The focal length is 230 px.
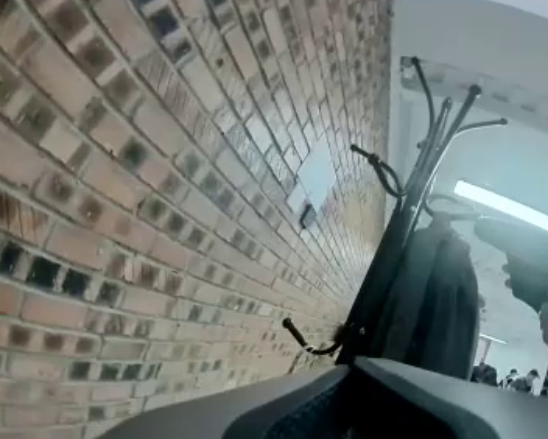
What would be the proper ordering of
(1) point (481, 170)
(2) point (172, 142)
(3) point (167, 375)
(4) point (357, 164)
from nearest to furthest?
(2) point (172, 142), (3) point (167, 375), (4) point (357, 164), (1) point (481, 170)

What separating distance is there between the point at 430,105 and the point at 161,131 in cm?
57.4

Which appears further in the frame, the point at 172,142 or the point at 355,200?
the point at 355,200

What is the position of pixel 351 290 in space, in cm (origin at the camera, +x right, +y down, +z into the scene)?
(79.1, 75.0, 230.4)

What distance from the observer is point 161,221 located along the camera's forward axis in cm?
48.9

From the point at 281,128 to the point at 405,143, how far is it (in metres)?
1.88

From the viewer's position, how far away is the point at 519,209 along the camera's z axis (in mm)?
1200

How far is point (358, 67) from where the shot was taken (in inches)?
34.71

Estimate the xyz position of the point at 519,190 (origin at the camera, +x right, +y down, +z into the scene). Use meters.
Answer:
(2.220, -0.363, 1.428)

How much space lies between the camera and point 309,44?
621 mm

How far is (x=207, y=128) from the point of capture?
0.51 metres

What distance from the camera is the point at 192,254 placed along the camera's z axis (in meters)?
0.58

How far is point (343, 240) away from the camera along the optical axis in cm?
151.6

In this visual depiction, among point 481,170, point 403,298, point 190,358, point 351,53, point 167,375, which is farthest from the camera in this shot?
point 481,170

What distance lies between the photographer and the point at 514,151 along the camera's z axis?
49.15 inches

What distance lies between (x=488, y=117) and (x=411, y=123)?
0.68 m

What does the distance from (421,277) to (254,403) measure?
0.765 feet

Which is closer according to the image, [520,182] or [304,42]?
[304,42]

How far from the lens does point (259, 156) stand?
65.6 centimetres

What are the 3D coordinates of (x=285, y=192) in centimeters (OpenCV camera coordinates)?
(3.8, -9.3, 80.9)

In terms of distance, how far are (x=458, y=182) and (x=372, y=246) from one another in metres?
1.22

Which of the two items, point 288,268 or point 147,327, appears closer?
point 147,327

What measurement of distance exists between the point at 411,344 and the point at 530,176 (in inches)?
92.54
